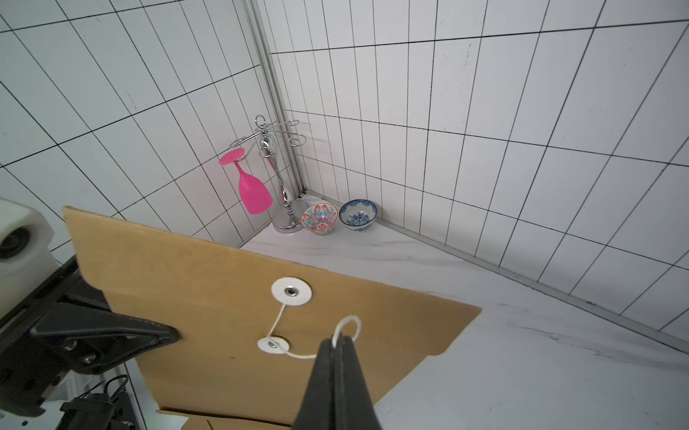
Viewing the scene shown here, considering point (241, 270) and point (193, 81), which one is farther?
point (193, 81)

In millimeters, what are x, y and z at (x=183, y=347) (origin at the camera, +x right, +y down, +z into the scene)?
(-127, 103, 202)

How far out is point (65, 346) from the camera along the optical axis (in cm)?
16.9

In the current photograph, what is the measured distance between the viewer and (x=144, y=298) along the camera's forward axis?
0.158 meters

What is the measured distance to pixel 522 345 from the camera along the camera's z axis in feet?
1.534

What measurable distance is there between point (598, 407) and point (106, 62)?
42.74 inches

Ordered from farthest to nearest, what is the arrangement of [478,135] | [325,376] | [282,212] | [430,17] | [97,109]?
[282,212] > [97,109] > [478,135] > [430,17] > [325,376]

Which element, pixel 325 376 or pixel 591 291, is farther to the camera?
pixel 591 291

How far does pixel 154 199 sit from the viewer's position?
64.3cm

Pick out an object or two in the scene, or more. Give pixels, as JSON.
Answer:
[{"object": "white string", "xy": [298, 355]}]

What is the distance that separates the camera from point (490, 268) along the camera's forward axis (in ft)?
1.952

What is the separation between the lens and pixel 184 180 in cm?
68.7

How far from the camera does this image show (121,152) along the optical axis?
22.19 inches

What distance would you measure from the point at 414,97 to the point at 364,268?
1.342ft

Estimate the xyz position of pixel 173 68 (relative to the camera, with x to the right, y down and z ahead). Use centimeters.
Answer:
(-39.5, -33.6, 59.1)

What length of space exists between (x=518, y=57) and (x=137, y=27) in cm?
74.3

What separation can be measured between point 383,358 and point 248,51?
0.818m

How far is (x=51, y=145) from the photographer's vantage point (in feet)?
1.568
